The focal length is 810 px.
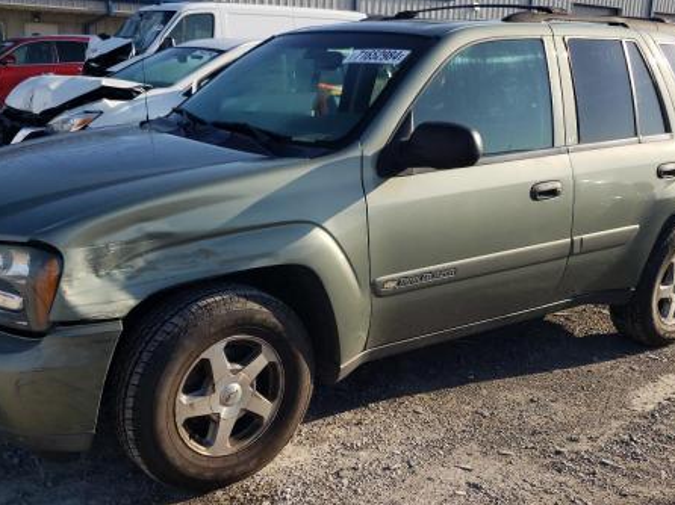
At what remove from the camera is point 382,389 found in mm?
4225

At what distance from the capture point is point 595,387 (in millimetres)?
4405

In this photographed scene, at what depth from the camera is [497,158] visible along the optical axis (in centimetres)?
381

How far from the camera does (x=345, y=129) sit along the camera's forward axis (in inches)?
139

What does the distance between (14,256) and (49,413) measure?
0.55 meters

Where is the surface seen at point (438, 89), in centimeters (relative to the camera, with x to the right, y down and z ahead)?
(45, -73, 368)

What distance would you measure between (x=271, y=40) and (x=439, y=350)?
2.04m

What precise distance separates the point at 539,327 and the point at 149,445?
313 cm

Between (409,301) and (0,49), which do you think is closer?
(409,301)

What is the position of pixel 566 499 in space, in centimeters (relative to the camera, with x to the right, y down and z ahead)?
(92, 100, 326)

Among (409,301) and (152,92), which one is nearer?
(409,301)

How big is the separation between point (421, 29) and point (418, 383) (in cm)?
181

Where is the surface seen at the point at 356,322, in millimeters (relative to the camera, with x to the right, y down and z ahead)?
(79, 295, 3404)

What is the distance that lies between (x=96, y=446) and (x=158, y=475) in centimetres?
63

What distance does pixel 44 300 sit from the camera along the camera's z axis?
2692 millimetres

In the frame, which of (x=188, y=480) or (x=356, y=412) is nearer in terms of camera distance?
(x=188, y=480)

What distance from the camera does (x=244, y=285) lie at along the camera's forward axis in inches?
125

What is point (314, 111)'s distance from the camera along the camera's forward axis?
3.75 m

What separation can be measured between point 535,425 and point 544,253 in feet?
2.76

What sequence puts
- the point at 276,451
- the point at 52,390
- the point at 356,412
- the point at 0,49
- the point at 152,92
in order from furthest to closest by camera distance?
the point at 0,49 → the point at 152,92 → the point at 356,412 → the point at 276,451 → the point at 52,390

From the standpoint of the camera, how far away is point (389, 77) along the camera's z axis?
367 cm

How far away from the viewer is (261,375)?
128 inches

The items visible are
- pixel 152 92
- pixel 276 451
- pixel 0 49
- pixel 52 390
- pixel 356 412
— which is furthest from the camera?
pixel 0 49
